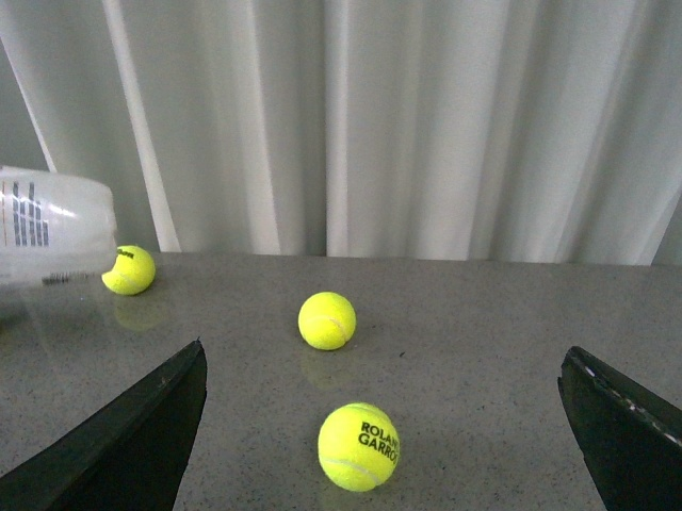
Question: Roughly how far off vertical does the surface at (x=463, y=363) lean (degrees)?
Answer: 90°.

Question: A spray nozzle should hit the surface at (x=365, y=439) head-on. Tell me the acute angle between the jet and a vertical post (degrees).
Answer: 40°.

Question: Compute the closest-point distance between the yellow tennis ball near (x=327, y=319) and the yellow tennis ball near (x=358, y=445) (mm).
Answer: 127 millimetres.

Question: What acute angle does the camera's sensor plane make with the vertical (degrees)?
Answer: 29°.

